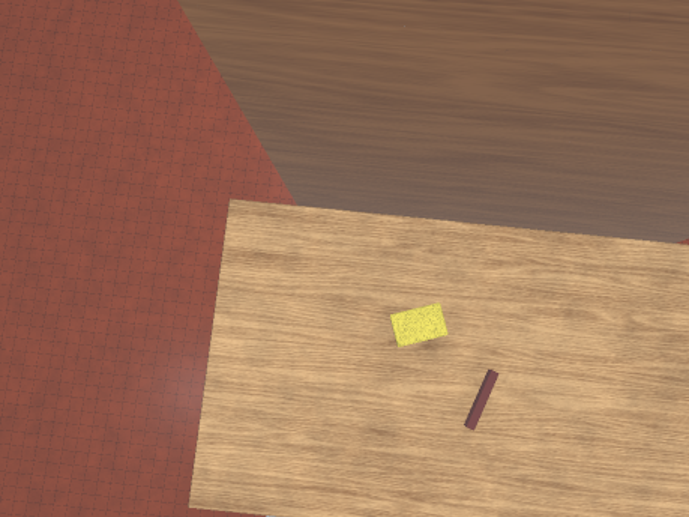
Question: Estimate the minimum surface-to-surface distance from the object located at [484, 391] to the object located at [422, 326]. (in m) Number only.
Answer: 0.099

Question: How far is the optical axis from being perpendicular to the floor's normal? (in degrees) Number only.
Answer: 80

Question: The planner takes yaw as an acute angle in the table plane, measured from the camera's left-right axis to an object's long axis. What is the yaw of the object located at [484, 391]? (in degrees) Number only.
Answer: 64

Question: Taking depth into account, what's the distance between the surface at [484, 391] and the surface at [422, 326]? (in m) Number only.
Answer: 0.156

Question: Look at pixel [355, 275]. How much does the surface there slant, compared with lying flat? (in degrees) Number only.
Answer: 0

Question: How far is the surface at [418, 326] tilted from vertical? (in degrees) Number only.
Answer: 90

